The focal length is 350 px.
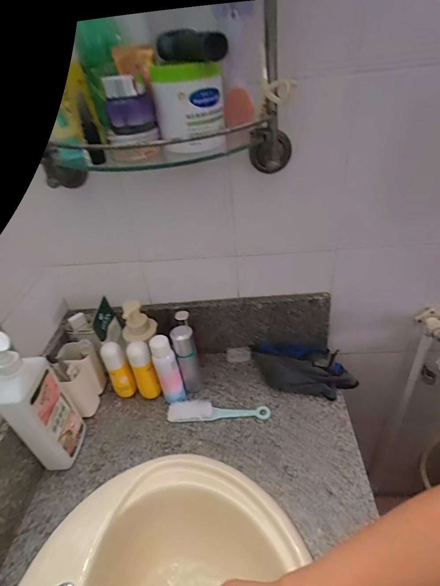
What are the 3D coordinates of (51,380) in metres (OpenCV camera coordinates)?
(-0.306, 0.158, 0.631)

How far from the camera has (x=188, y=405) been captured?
0.716m

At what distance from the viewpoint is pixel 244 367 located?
0.808 meters

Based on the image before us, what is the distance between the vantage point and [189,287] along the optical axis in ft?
2.571

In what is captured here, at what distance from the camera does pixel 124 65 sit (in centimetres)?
45.1

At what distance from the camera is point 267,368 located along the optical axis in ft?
2.523

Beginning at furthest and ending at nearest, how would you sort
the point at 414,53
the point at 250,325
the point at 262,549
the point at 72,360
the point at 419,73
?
the point at 250,325, the point at 72,360, the point at 262,549, the point at 419,73, the point at 414,53

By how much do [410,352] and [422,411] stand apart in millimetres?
258

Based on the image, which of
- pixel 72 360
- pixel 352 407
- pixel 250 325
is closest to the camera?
pixel 72 360

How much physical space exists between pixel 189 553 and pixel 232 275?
1.719 ft

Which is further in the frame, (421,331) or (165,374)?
(421,331)

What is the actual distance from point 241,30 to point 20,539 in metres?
0.853

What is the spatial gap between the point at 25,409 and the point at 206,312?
0.389 metres

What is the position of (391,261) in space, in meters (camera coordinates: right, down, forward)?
(0.378, -0.069, 0.767)

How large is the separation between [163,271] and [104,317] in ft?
0.527

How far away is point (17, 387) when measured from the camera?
21.15 inches

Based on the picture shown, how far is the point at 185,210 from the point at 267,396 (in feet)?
1.375

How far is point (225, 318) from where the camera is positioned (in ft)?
2.586

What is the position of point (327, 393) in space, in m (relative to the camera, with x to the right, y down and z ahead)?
(0.220, 0.205, 0.712)

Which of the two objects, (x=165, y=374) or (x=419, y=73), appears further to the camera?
(x=165, y=374)

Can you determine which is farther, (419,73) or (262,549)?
(262,549)

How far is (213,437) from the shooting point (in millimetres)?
679

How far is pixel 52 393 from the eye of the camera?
62.8 cm
